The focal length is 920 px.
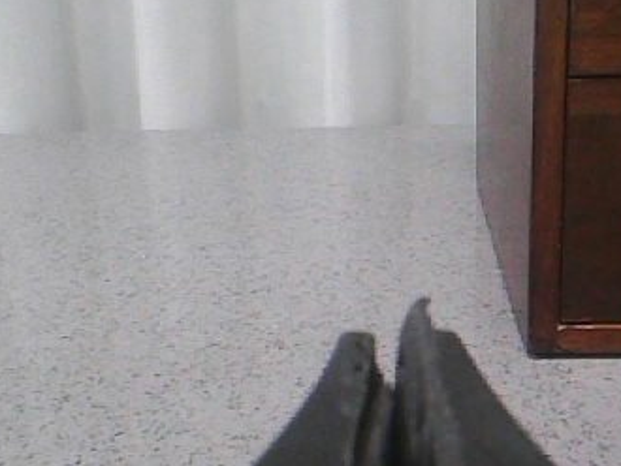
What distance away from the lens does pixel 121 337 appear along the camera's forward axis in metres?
0.419

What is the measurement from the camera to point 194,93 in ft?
2.624

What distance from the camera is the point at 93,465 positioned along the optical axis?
0.325m

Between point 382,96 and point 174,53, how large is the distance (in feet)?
0.590

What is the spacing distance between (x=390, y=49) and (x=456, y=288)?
1.223 feet

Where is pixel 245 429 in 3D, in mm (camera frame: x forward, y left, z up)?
(338, 23, -70)

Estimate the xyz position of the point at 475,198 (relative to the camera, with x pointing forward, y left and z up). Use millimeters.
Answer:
(583, -105, 22)

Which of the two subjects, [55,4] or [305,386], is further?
[55,4]

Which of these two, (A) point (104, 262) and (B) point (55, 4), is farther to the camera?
(B) point (55, 4)

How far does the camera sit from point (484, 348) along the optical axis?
1.261ft

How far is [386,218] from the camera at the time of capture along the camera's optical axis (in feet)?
1.826

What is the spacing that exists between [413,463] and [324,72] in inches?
27.74

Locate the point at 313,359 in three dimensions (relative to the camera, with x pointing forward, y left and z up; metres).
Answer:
(0.387, -0.001, -0.052)

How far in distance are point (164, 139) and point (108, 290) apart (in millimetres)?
327

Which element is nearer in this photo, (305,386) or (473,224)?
(305,386)

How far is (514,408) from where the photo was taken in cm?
33.8

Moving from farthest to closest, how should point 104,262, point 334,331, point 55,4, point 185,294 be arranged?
point 55,4, point 104,262, point 185,294, point 334,331

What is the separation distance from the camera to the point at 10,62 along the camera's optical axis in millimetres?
802

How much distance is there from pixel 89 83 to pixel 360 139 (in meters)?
0.240

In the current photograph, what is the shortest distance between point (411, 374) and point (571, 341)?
27.7 centimetres

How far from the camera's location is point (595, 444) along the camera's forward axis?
312 millimetres

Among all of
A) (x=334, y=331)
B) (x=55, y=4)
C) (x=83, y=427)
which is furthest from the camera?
(x=55, y=4)

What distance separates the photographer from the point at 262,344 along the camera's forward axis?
0.403 m
